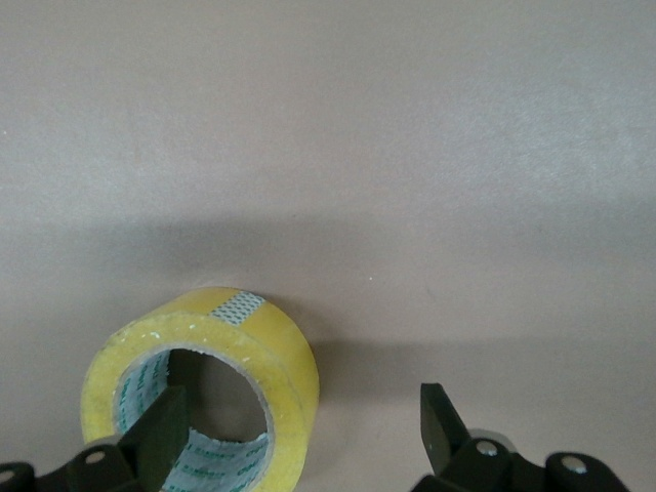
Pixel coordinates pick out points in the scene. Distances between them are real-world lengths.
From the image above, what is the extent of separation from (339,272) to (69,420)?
0.190 m

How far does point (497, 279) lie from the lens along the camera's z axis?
0.200 m

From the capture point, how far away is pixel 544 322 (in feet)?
0.657

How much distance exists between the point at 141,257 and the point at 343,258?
11.2 centimetres

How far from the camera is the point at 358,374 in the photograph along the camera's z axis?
0.214 metres

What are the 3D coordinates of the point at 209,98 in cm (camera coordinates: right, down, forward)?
(-6.2, -7.7, 20.3)

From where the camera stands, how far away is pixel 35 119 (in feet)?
0.706

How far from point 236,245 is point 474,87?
14.3cm

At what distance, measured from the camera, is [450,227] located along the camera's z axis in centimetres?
19.9

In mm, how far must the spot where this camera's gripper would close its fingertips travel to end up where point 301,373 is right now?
26

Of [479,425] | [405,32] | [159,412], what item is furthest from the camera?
[479,425]

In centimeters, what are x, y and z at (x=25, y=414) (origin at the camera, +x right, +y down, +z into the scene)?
(-18.7, 10.2, 24.0)

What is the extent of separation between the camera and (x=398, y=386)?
213 millimetres

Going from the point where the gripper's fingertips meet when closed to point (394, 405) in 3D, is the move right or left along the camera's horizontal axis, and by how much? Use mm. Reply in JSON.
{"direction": "right", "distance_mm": 45}

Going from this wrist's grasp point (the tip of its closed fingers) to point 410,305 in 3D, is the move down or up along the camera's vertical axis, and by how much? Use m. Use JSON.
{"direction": "up", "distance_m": 0.029}

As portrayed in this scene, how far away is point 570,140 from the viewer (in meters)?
0.188

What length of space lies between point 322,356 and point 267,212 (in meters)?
0.083

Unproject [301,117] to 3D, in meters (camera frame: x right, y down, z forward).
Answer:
(-0.014, -0.066, 0.199)

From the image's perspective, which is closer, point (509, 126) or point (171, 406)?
point (171, 406)

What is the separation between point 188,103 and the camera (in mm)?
205

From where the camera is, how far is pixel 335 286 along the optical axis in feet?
0.687

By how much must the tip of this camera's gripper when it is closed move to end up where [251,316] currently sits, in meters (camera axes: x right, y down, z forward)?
(-0.026, -0.027, 0.024)

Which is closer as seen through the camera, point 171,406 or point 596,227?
point 171,406

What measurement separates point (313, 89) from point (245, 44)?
4.1 centimetres

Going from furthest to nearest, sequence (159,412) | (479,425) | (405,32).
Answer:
(479,425)
(405,32)
(159,412)

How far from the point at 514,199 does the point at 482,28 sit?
8.2 cm

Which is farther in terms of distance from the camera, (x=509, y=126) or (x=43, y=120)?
(x=43, y=120)
